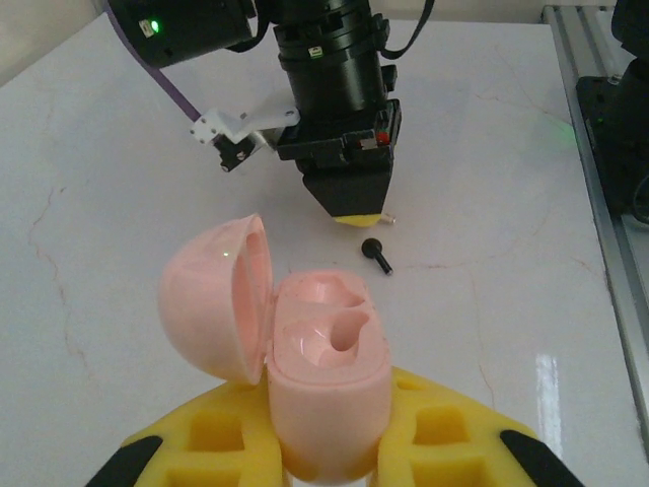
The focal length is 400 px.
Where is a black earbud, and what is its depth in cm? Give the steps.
Location: (377, 254)
Edges: (364, 241), (392, 269)
Apparent span = √((392 − 364)² + (269 − 241)²) = 40 px
Physical span ≈ 3.1 cm
Distance = focal length × physical span ÷ apparent span = 400 × 3.1 ÷ 40 = 31.0 cm
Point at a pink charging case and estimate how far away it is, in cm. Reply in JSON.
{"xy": [325, 365], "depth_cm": 6.6}
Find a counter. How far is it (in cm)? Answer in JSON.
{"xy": [101, 203], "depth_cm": 36.9}
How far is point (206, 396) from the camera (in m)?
0.073
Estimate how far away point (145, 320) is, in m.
0.287
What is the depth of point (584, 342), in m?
0.253
